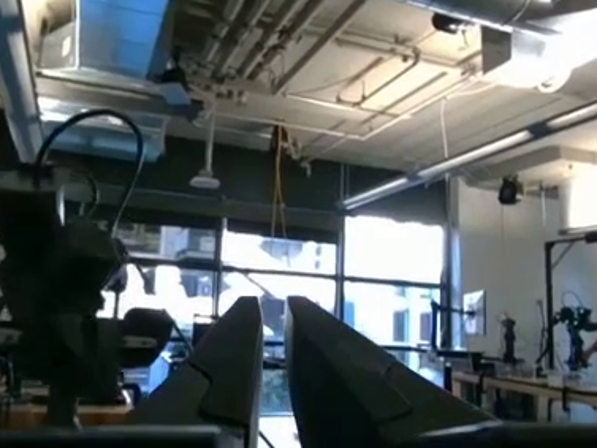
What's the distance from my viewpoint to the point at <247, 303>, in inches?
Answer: 3.9 in
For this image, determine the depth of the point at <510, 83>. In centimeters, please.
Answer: 310.8 cm
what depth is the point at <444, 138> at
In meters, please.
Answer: 4.727 m
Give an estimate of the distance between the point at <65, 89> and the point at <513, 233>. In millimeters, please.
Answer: 4443 mm
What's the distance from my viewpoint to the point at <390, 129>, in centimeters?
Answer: 473.8 cm
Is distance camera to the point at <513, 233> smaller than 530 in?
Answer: yes
